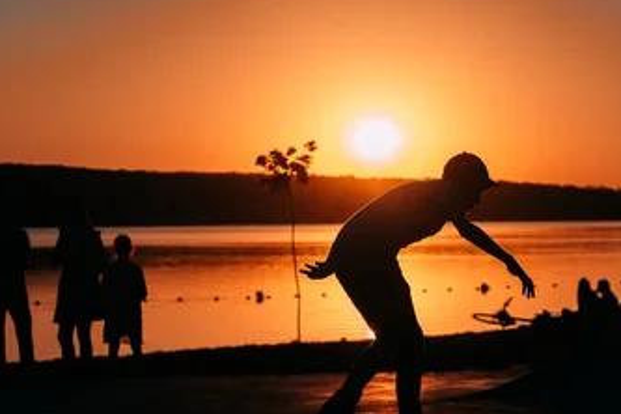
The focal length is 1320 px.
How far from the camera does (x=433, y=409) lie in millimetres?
10403

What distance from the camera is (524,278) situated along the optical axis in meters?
7.14

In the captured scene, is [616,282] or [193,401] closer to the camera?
[193,401]

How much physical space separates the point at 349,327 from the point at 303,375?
2858 cm

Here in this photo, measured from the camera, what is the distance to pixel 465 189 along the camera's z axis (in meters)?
7.63

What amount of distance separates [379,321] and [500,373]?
6.48 m

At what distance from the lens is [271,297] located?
61675 mm

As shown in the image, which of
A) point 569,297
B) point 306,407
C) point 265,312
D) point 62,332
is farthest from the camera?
point 569,297

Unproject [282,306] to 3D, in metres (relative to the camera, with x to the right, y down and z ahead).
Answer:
(-1.17, 4.17, 55.08)

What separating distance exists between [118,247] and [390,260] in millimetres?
7914

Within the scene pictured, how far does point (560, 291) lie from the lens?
2555 inches

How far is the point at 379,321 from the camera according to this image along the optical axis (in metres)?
7.54

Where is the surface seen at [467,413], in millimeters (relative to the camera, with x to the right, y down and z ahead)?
(1199, 1577, 10067)

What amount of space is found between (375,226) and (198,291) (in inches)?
2237

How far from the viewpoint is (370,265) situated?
7.58m

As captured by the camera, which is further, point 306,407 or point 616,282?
point 616,282

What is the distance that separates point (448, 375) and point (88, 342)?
405 centimetres

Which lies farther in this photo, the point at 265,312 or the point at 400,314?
the point at 265,312

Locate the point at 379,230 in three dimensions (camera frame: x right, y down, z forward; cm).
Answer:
(40, 14, 765)

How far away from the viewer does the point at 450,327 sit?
134 ft

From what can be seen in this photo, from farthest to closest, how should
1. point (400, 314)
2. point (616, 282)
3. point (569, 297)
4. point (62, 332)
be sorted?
point (616, 282) > point (569, 297) > point (62, 332) > point (400, 314)

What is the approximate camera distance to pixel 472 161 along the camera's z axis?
25.1ft

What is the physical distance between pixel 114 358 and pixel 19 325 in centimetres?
185
